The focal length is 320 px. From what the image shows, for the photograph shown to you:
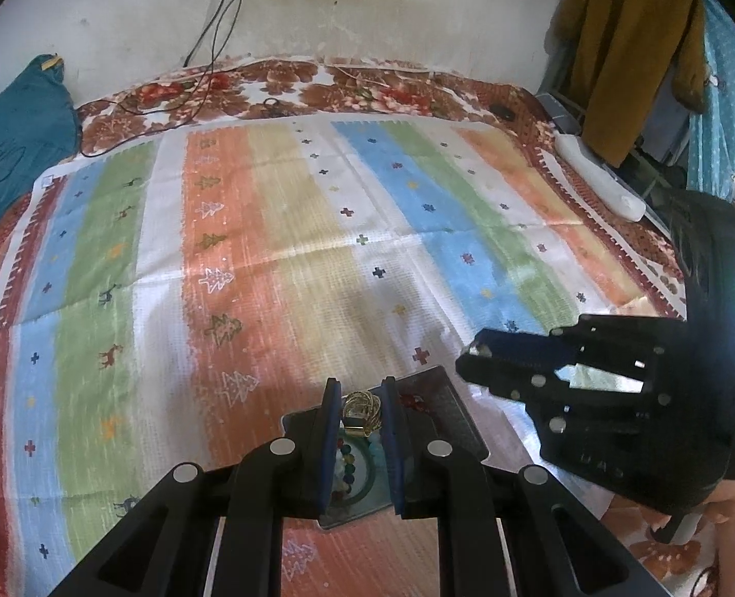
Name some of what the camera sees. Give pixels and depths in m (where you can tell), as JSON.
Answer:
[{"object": "gold wire ring", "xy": [360, 410]}, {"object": "teal garment", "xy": [10, 142]}, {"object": "small grey metal tray", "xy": [449, 404], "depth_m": 0.245}, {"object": "floral bedspread", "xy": [303, 83], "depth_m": 0.705}, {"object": "white power strip", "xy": [595, 174], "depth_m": 0.769}]

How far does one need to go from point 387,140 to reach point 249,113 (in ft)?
1.077

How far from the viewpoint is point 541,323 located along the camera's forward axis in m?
0.397

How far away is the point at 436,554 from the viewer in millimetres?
201

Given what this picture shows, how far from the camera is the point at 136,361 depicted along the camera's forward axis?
0.256 metres

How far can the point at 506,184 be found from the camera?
0.630 m

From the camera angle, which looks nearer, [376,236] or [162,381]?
[162,381]

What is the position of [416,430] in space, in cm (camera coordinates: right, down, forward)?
(1.4, 3.8, 8.4)

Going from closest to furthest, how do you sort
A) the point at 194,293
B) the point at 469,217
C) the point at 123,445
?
the point at 123,445 → the point at 194,293 → the point at 469,217

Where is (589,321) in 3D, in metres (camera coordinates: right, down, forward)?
(0.130, 0.012, 0.151)

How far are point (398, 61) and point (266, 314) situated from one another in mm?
987

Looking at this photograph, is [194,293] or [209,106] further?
[209,106]

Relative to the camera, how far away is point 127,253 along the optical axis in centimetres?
32.7

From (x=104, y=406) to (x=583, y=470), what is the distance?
1.206ft

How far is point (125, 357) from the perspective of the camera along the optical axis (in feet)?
0.834

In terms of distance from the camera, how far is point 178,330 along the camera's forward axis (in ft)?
0.946

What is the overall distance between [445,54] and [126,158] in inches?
40.89

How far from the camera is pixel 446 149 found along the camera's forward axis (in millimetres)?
661
